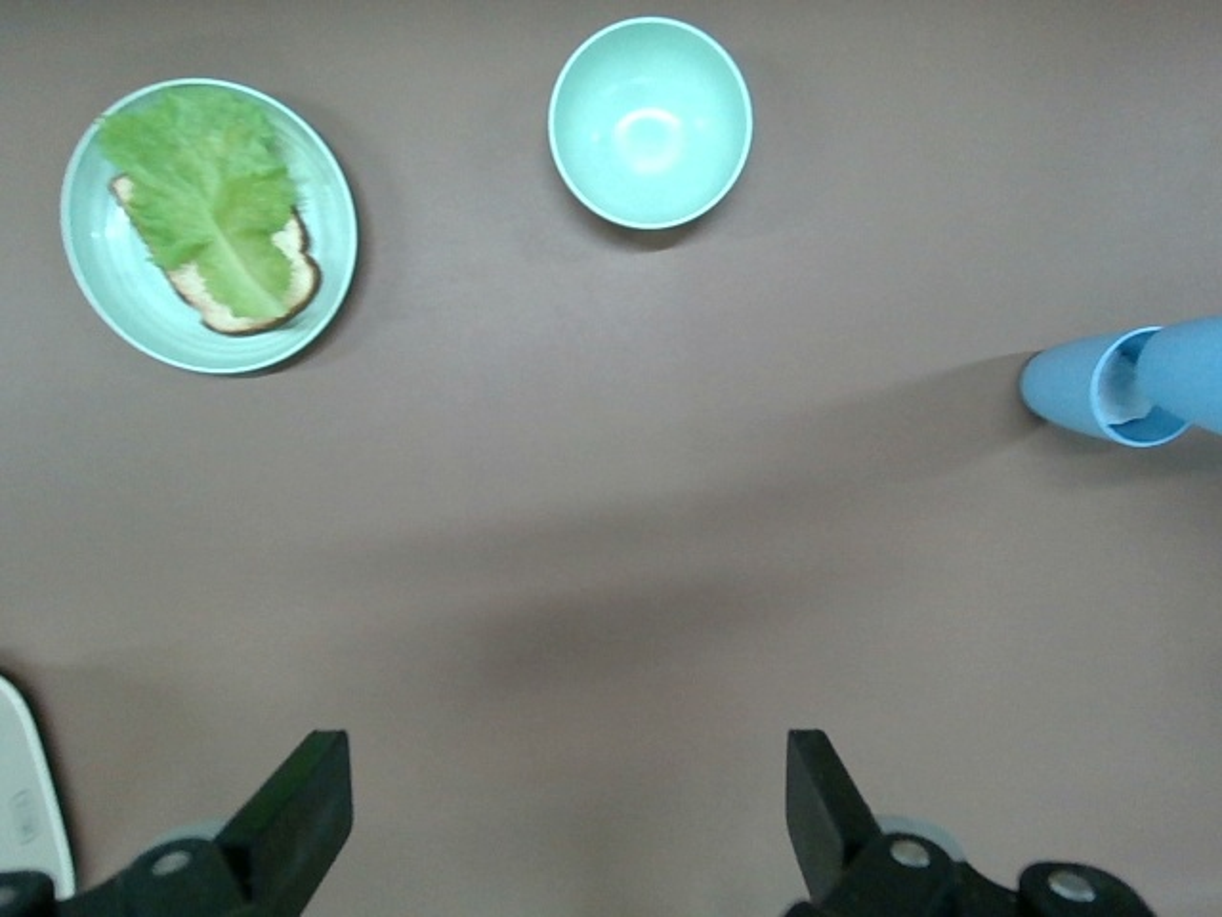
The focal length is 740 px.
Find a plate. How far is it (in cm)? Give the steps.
Pixel: (125, 287)
Edges: (62, 226), (356, 226)
Apparent size = 356 − 62 = 294 px
Physical size ≈ 20.4 cm
Distance from the camera = focal length × physical size ÷ apparent size = 740 × 20.4 ÷ 294 = 51.3 cm
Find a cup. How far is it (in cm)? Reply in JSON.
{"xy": [1079, 383], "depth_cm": 49.8}
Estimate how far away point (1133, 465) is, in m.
0.589
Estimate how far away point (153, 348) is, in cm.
52.5
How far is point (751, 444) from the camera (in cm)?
57.4
